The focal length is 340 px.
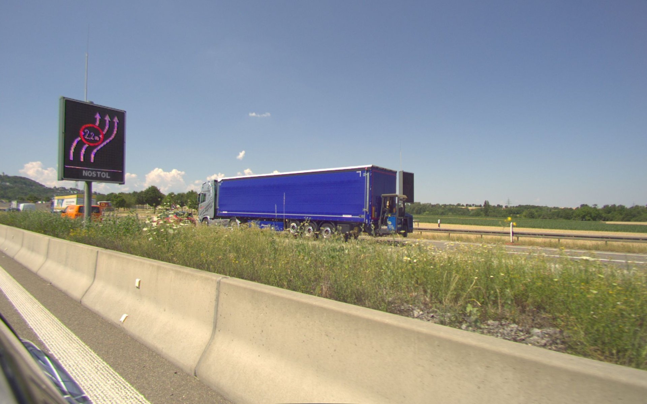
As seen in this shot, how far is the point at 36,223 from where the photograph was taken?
43.2ft

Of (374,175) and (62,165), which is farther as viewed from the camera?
(374,175)

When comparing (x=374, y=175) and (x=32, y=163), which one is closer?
(x=32, y=163)

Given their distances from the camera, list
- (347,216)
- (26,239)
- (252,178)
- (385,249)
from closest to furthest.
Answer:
(26,239), (385,249), (347,216), (252,178)

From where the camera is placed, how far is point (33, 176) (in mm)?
9914

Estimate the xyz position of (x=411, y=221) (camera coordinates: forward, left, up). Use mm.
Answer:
(15343, -4240, -922)

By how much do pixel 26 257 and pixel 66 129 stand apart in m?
3.81

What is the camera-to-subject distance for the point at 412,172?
17746 mm

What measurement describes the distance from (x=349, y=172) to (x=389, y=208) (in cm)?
279

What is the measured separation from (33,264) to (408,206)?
1395 centimetres

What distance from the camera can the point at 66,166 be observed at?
33.6 ft

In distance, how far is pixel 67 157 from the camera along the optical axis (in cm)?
1029

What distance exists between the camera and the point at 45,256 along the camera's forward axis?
25.1 ft

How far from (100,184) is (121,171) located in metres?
0.76

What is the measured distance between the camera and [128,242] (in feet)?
24.4

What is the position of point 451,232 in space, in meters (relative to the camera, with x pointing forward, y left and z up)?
(21.95, -8.68, -2.02)

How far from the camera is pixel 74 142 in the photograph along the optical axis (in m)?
10.4

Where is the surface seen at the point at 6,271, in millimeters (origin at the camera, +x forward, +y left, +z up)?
(8108, 7516, -1646)

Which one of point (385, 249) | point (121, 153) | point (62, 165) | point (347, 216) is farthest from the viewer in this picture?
point (347, 216)

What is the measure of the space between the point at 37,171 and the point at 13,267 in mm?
2826

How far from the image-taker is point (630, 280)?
2.68 meters

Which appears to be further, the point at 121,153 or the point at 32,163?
the point at 121,153

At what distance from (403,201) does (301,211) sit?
5961 mm
